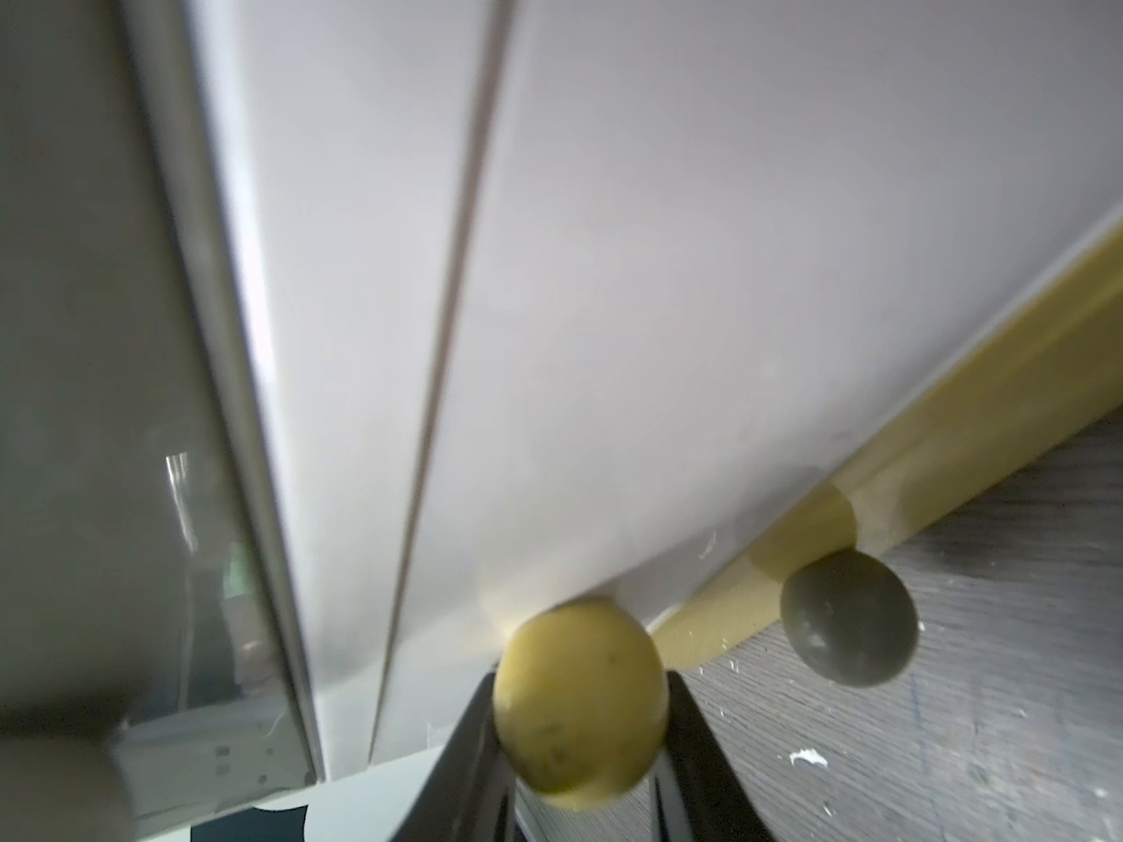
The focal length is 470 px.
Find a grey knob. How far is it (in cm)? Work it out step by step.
Position in the image: (846, 626)
Endpoints: (794, 650), (908, 593)
Apparent span = sqrt((908 - 794)^2 + (650 - 593)^2) = 127 px
True span: about 2.7 cm
Depth = focal length * true span / apparent span = 470 * 2.7 / 127 = 10.0 cm
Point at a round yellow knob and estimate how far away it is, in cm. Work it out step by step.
Position in the image: (580, 699)
Endpoints: (501, 744), (662, 664)
Apparent span = sqrt((662 - 501)^2 + (744 - 664)^2) = 180 px
True span: about 2.9 cm
Depth = focal length * true span / apparent span = 470 * 2.9 / 180 = 7.6 cm
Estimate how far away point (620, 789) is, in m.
0.074
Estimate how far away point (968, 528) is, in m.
0.117
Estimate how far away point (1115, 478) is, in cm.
9.5
